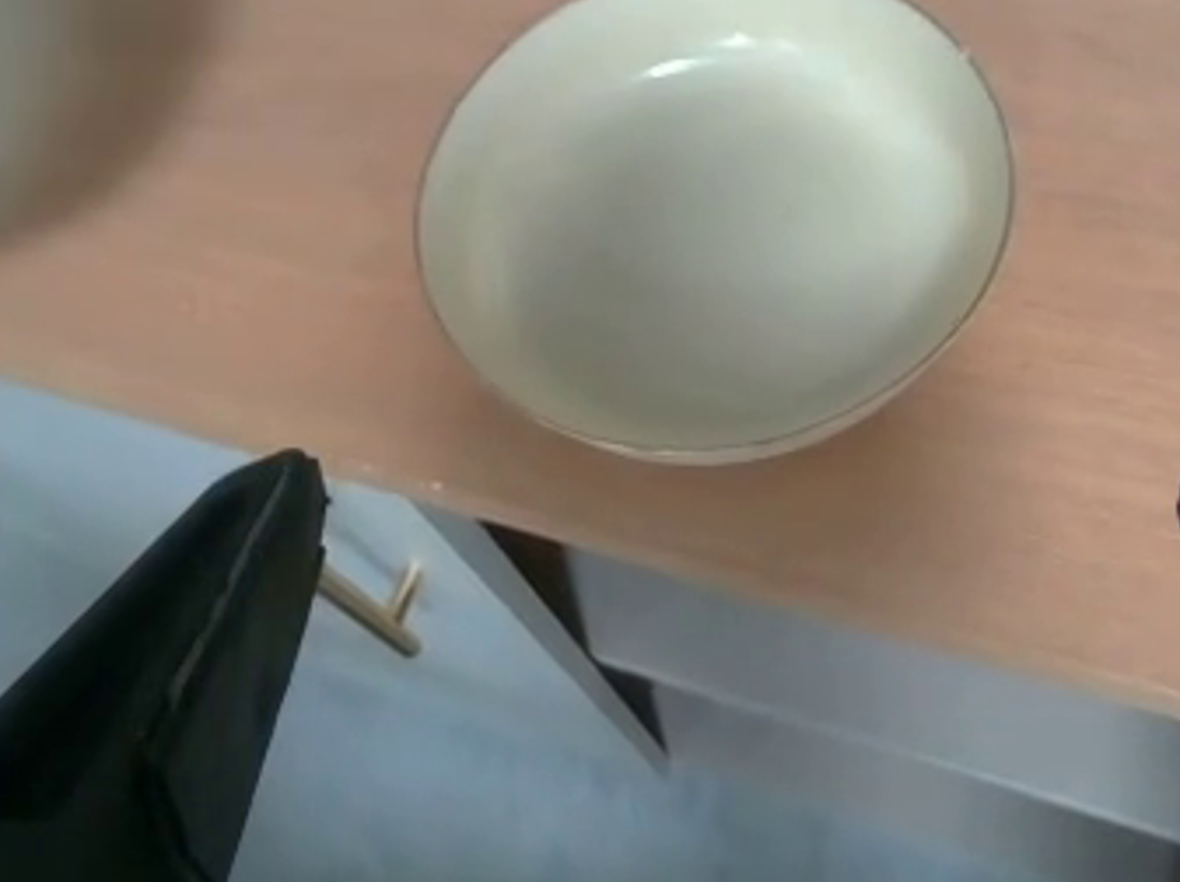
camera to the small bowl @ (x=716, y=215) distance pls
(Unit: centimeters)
31.1cm
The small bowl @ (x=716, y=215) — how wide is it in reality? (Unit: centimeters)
14.7cm
